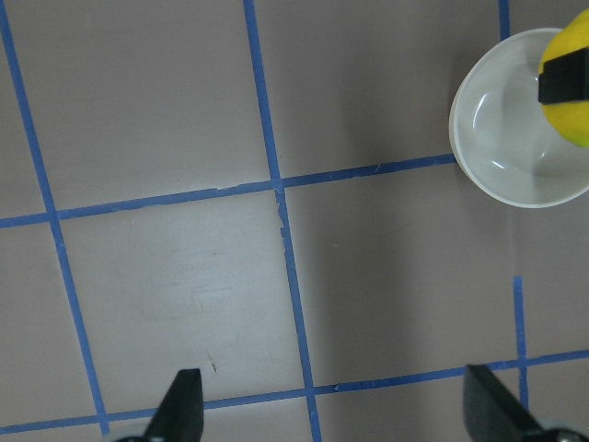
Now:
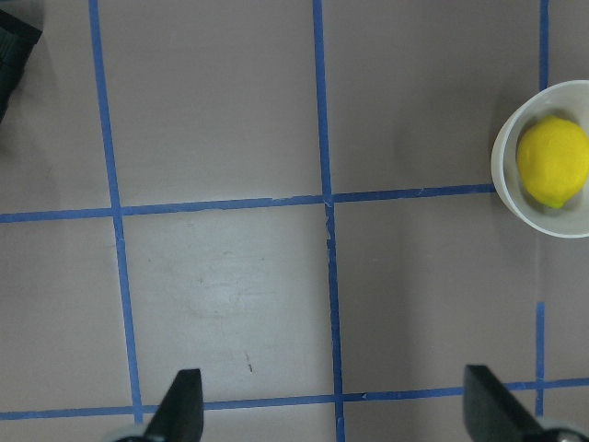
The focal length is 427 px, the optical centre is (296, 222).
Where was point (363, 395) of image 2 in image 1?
[336, 387]
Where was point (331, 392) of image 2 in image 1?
[301, 386]
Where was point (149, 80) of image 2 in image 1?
[69, 70]
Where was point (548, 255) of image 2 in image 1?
[521, 225]
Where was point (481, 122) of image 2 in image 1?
[438, 85]
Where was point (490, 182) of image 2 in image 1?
[451, 152]
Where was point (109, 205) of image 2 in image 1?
[43, 210]
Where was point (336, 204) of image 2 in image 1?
[286, 189]
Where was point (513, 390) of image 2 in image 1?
[493, 370]
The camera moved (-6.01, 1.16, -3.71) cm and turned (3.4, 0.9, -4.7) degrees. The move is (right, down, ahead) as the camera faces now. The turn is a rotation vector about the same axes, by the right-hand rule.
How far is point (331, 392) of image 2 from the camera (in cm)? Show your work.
Same point in image 1: (301, 386)
Lens distortion: small
Without the rotation = (301, 386) rotated by (-3.4, -0.9, 4.7) degrees = (279, 415)
Disparity in x = 279 − 331 = -52 px
Pixels from centre = 279 − 296 = -17 px
Depth = (focal length × move right − pixels from centre × move ahead) / disparity = (427 × (-6.01) − (-17) × (-3.71)) / (-52) = (-2566.27 − 63.07) / (-52) = -2629.34 / (-52) = 50.6 cm
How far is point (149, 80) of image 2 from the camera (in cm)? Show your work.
Same point in image 1: (69, 70)
Lens distortion: small
Without the rotation = (69, 70) rotated by (-3.4, -0.9, 4.7) degrees = (77, 79)
Disparity in x = 77 − 149 = -72 px
Pixels from centre = 77 − 296 = -219 px
Depth = (focal length × move right − pixels from centre × move ahead) / disparity = (427 × (-6.01) − (-219) × (-3.71)) / (-72) = (-2566.27 − 812.49) / (-72) = -3378.76 / (-72) = 46.9 cm
